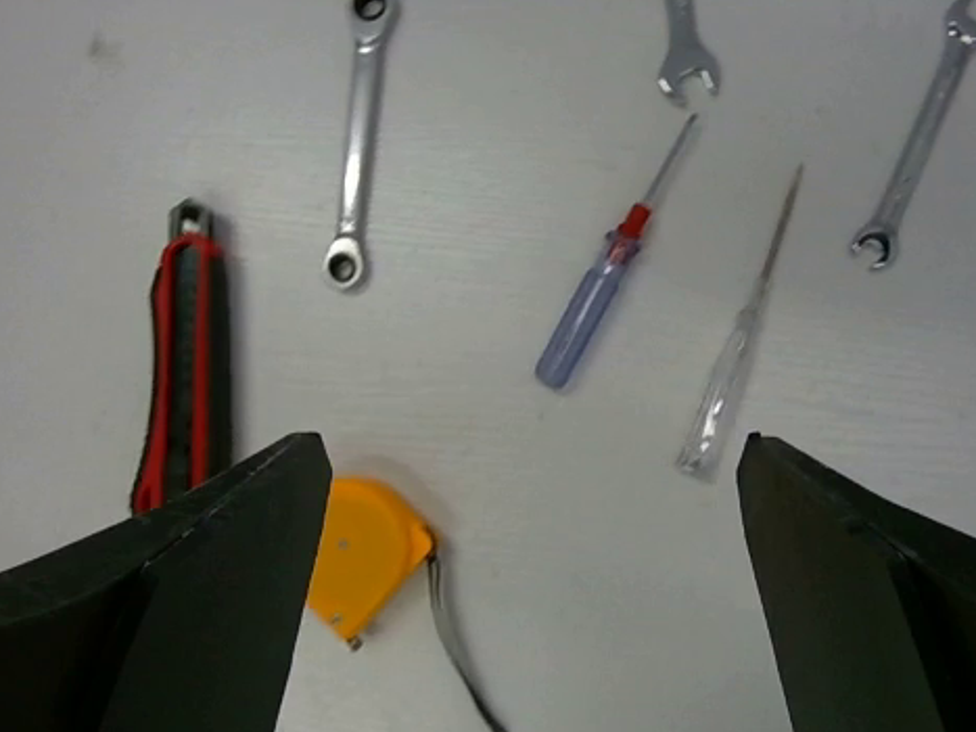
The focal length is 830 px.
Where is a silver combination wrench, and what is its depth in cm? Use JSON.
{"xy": [926, 132], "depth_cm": 33.5}
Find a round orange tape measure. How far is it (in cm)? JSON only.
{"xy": [370, 561], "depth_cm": 33.1}
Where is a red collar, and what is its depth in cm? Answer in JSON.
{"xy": [634, 224], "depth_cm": 33.8}
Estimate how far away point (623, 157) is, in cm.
35.0
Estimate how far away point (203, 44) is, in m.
0.379
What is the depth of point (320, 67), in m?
0.371
